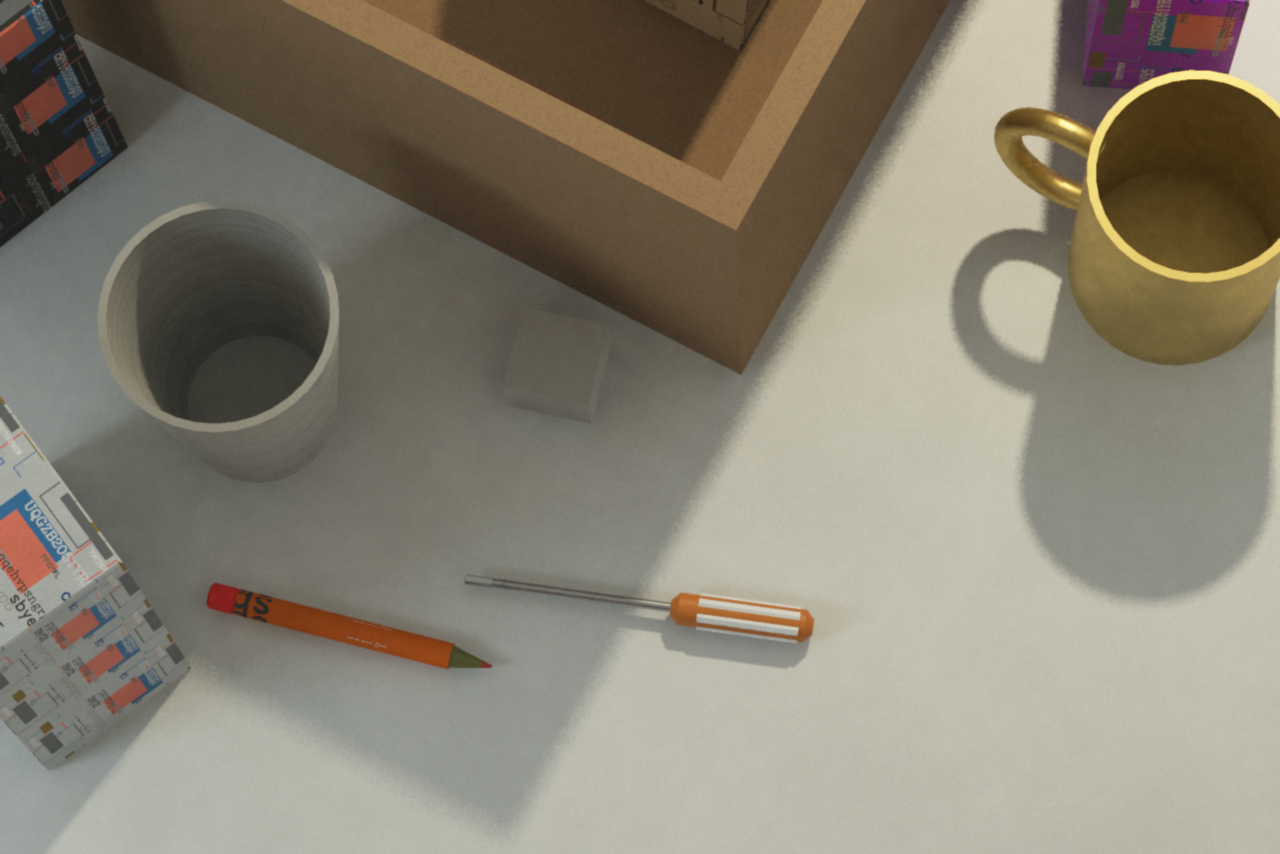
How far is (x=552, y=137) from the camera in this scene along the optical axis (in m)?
1.373

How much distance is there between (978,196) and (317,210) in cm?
24.5

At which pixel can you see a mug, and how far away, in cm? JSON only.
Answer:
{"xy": [1171, 207], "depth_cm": 153.3}

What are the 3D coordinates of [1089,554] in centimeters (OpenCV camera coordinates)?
(16.2, 4.6, 150.4)

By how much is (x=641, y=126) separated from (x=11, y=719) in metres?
0.330

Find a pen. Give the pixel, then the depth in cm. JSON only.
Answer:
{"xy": [340, 628], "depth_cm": 149.6}

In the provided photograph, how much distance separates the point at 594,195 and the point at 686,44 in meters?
0.165

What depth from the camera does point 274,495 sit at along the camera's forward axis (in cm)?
152.0

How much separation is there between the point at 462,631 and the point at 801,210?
0.641 feet

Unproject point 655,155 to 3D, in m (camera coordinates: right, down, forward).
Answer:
(0.005, -0.089, 1.370)

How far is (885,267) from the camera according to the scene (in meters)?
1.535

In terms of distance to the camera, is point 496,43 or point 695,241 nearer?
point 695,241

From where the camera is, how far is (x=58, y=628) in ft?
4.465

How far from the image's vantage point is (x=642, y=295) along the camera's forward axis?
1495mm

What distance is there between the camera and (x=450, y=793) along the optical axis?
1488mm

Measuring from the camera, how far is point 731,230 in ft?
4.478

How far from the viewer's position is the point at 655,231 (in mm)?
1412
